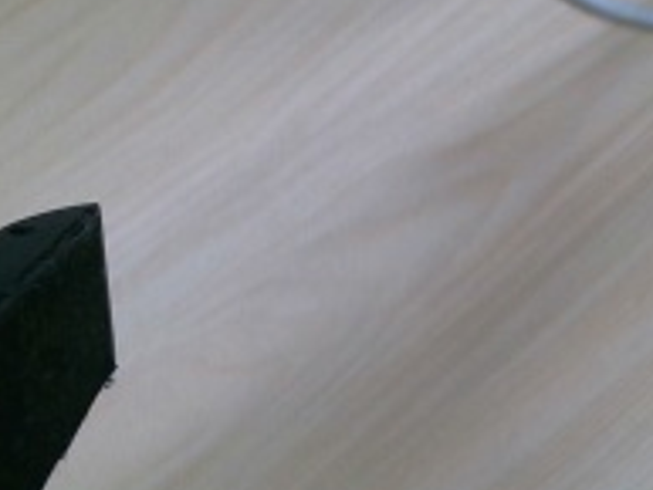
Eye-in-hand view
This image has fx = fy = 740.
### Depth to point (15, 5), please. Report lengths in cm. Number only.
28.4

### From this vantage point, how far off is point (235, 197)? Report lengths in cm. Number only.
25.2

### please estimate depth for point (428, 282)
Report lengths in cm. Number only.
23.7

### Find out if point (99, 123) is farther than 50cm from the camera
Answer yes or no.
no

